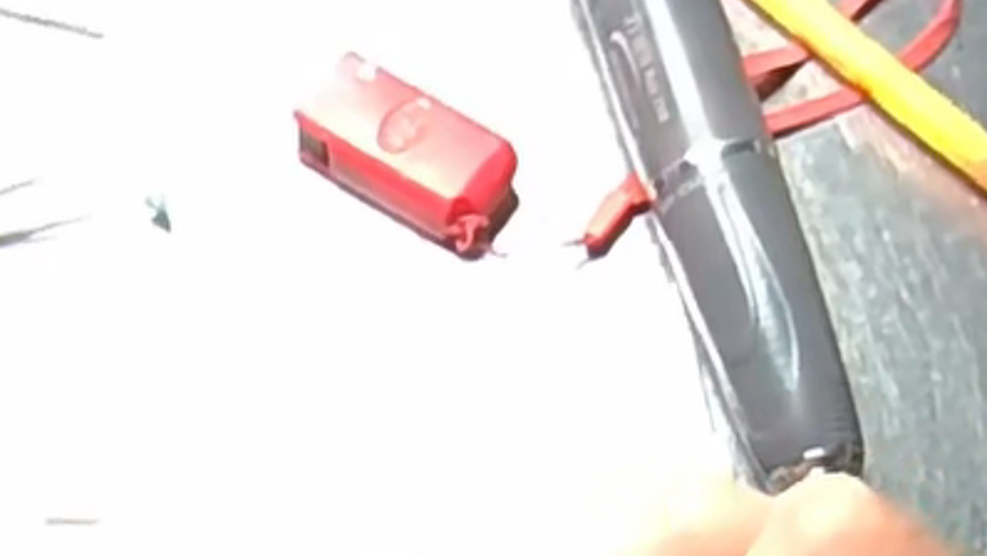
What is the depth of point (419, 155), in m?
0.29
